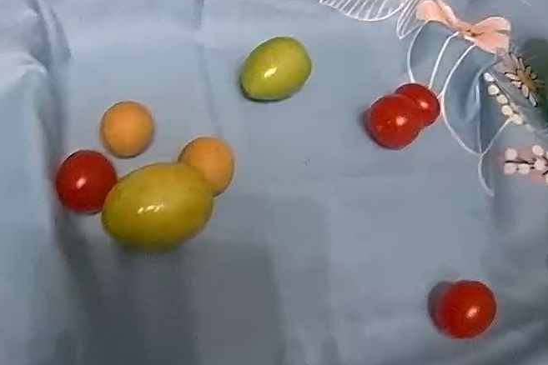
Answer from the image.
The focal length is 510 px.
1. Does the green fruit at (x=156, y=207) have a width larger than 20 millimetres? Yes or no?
yes
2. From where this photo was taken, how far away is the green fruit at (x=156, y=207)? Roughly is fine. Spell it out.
one hundred ninety-five millimetres
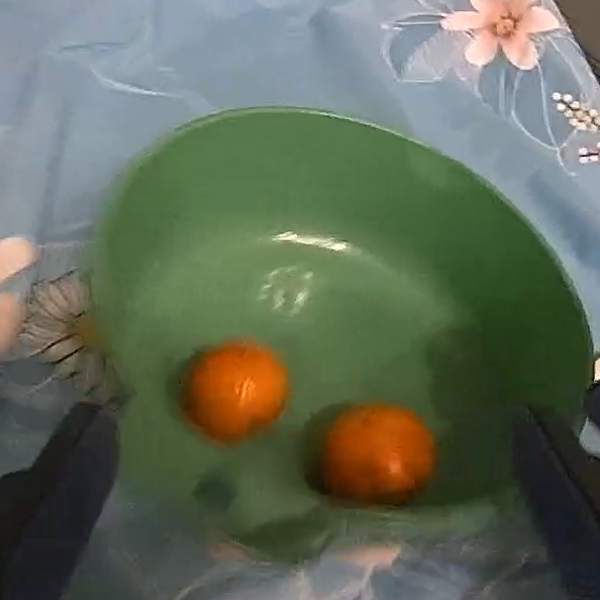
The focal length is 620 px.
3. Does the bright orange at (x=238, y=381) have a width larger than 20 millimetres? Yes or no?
yes
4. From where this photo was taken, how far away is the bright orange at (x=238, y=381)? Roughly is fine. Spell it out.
two hundred thirty-four millimetres
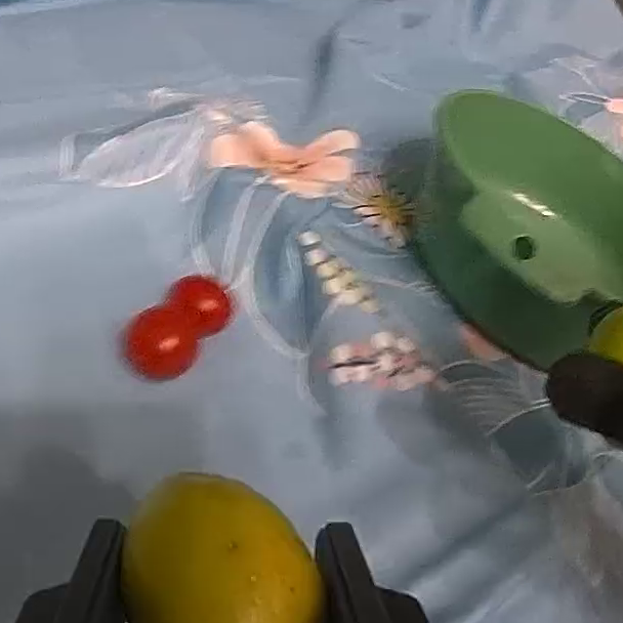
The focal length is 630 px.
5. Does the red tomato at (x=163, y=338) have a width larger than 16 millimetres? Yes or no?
yes
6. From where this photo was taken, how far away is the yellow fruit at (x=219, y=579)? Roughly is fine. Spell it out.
ninety-one millimetres
